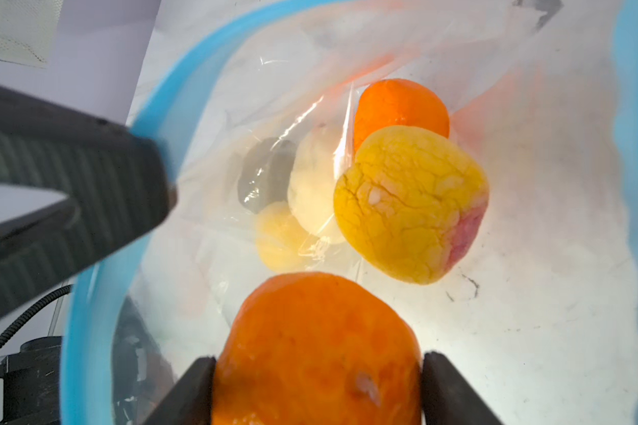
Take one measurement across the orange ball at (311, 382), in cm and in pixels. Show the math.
Physical span ≈ 5.2 cm
Opposite edges: (214, 382), (419, 382)
Apparent span = 419 - 214 = 205 px
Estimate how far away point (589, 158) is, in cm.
18.8
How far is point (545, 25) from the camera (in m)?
0.208
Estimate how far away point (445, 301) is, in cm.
22.6
